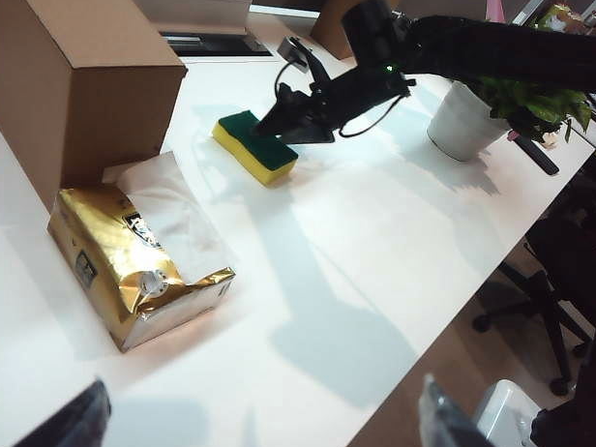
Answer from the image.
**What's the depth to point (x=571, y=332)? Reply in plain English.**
It's roughly 217.5 centimetres from the lens.

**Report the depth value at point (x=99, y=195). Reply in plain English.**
Its depth is about 38.1 centimetres.

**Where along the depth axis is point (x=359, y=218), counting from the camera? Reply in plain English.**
Looks like 64.5 centimetres.

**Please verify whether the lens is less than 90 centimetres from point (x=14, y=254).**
yes

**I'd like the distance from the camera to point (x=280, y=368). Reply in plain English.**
Approximately 42.3 centimetres.

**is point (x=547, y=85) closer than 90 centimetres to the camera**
yes

